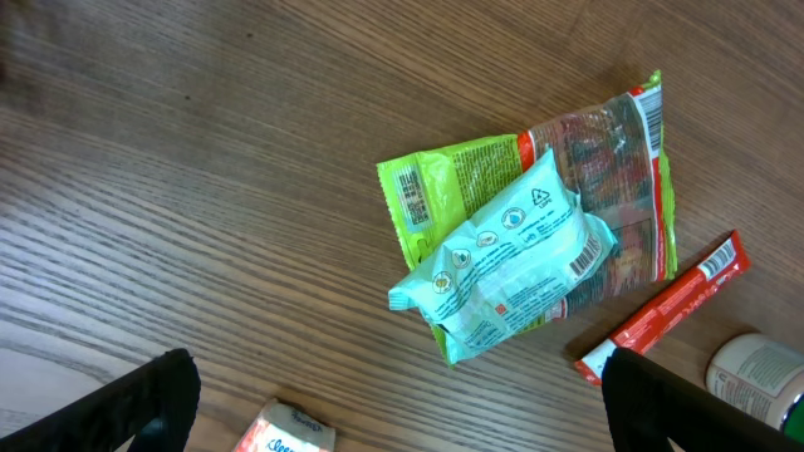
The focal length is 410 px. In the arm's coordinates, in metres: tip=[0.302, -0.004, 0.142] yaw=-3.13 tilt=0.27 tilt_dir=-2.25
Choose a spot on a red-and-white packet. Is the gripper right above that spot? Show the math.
Red-and-white packet: pixel (726, 263)
Where the gripper would land: (357, 219)
Offset right in the image ≈ 0.267 m
Offset up in the image ≈ -0.040 m
Image right, in the arm's axes = (cos(yaw), sin(yaw)) = (cos(-3.13), sin(-3.13)) = (-1.000, -0.012)
Image up, in the arm's axes = (-sin(yaw), cos(yaw)) = (0.012, -1.000)
Move = offset right × image right + offset up × image up = 0.267 × (-1.000, -0.012) + (-0.040) × (0.012, -1.000) = (-0.267, 0.037) m
New position = tip + move = (0.302, -0.004) + (-0.267, 0.037) = (0.035, 0.033) m
Distance to move = √((-0.267)² + 0.037²) = 0.270 m
Lined up (within 0.02 m)? 0.270 ≥ 0.02, so no
